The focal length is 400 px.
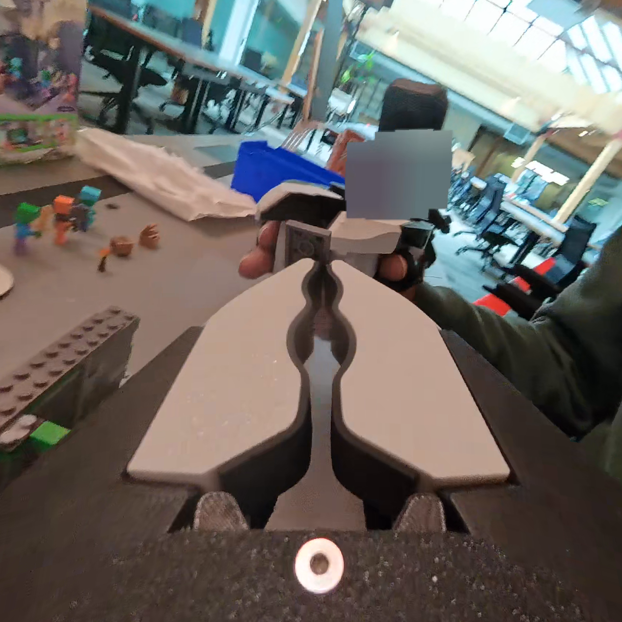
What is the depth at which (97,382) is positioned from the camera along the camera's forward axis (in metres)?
0.215

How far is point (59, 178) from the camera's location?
1.628ft

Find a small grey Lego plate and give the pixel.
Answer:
(303, 248)

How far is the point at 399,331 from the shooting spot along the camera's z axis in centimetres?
9.4

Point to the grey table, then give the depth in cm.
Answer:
(69, 281), 34.9 cm

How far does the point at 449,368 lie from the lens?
8.4 cm

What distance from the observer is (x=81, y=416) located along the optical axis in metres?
0.216

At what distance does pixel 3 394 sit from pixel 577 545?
0.606 ft

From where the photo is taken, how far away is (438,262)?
13.023 ft

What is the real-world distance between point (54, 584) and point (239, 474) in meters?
0.026

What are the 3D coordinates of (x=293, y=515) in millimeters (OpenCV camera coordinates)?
(-10, 126, 253)

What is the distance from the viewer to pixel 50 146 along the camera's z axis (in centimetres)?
51.5

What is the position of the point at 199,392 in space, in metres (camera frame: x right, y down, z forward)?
(-0.021, 0.016, 0.079)

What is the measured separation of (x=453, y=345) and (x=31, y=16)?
0.565m

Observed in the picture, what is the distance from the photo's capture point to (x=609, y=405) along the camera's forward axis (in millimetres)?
369

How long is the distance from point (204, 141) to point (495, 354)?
3.221 feet
